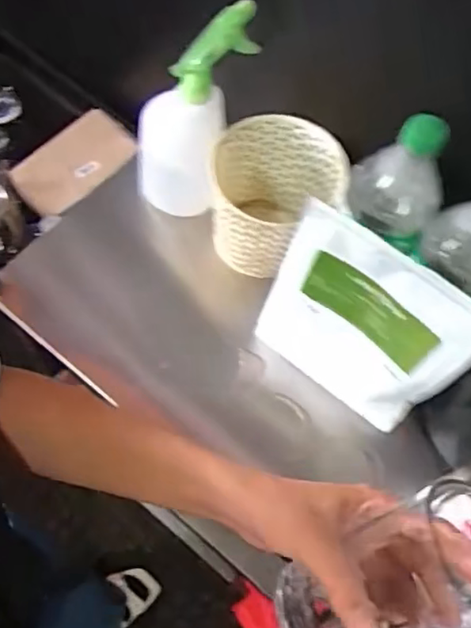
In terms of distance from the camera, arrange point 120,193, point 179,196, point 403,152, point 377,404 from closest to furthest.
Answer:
point 403,152 → point 377,404 → point 179,196 → point 120,193

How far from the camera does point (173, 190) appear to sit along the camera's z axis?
0.750m

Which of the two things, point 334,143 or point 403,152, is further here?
point 334,143

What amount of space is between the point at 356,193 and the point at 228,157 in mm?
193

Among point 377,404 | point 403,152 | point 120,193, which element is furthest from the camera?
point 120,193

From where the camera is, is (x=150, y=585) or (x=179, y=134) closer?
(x=179, y=134)

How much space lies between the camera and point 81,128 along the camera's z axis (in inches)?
35.28

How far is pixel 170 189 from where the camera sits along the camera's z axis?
75.0 cm

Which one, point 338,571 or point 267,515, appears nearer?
point 338,571

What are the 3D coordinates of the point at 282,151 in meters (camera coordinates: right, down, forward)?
(0.052, -0.185, 0.719)

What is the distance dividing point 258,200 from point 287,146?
109mm

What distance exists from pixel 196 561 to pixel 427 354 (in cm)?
92.4

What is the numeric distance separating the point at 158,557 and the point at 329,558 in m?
1.047

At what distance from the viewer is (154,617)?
1257 mm

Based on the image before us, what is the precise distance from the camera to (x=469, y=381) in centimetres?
66.6

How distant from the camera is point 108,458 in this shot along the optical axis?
401 millimetres

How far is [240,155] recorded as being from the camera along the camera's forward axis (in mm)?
729

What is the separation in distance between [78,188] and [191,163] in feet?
0.727

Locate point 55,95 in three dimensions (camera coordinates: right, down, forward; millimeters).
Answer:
(-313, -378, 1058)

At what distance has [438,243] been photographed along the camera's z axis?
1.948 ft

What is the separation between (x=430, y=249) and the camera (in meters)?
0.603

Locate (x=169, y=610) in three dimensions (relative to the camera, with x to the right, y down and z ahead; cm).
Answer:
(-13.7, 60.7, 126.2)

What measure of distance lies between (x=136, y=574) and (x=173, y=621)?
0.119 metres
